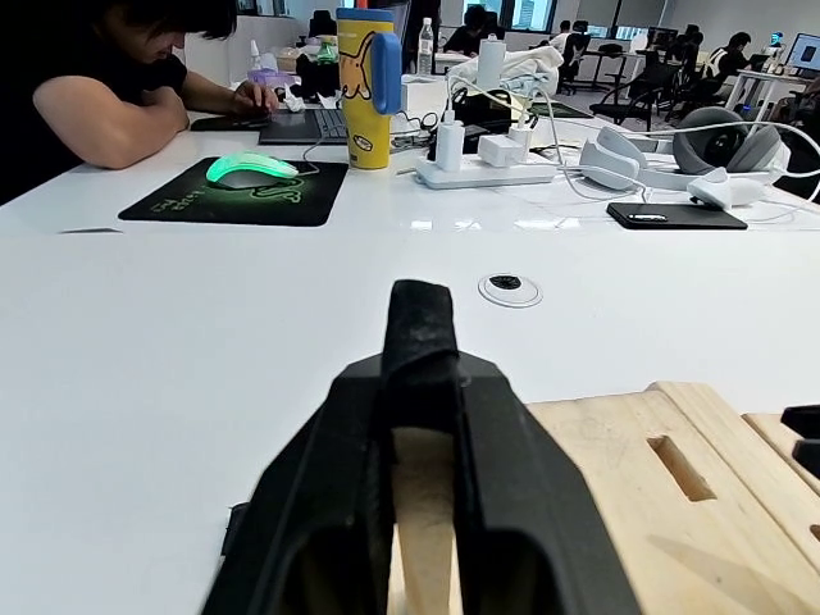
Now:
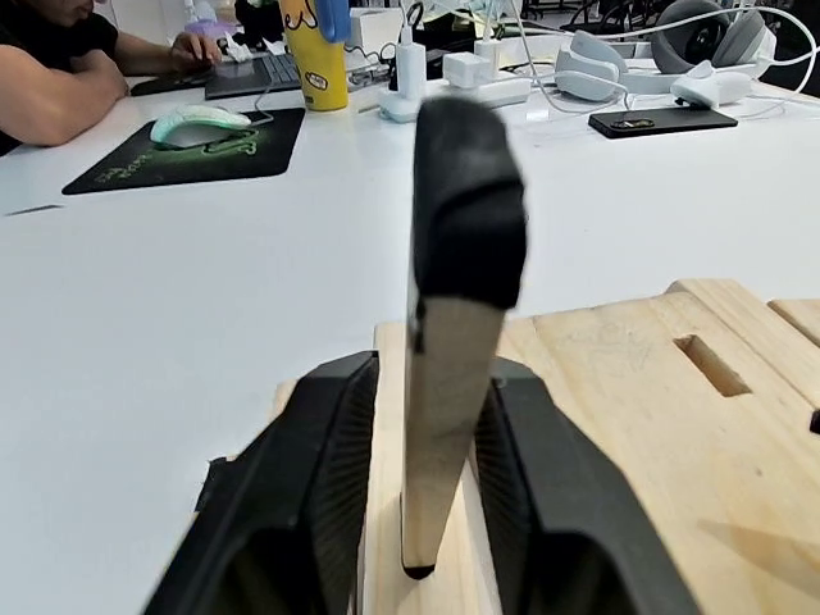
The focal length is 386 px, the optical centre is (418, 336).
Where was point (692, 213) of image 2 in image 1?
[691, 312]
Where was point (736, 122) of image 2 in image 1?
[746, 225]
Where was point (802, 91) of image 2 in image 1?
[814, 201]
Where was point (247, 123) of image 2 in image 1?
[295, 173]
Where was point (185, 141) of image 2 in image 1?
[236, 183]
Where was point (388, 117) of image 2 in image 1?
[423, 182]
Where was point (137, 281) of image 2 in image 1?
[178, 312]
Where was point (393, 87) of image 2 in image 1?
[431, 157]
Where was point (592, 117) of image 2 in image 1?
[610, 205]
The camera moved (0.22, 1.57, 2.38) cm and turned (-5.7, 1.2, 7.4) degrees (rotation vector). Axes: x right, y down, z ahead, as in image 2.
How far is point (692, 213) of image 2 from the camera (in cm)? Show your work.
Match in image 1: (691, 312)
Lens distortion: small
Without the rotation = (691, 312) rotated by (5.7, -1.2, -7.4) degrees = (675, 239)
Disparity in y = 239 - 213 = 26 px
Pixels from centre = 239 - 336 = -97 px
Depth = (focal length × move down - pixels from centre × move ahead) / disparity = (386 × 1.57 - (-97) × 2.38) / 26 = (606.02 - (-230.86)) / 26 = 836.88 / 26 = 32.2 cm
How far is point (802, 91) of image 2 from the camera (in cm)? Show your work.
Match in image 1: (814, 201)
Lens distortion: too large to triangulate
Depth ≈ 59.1 cm
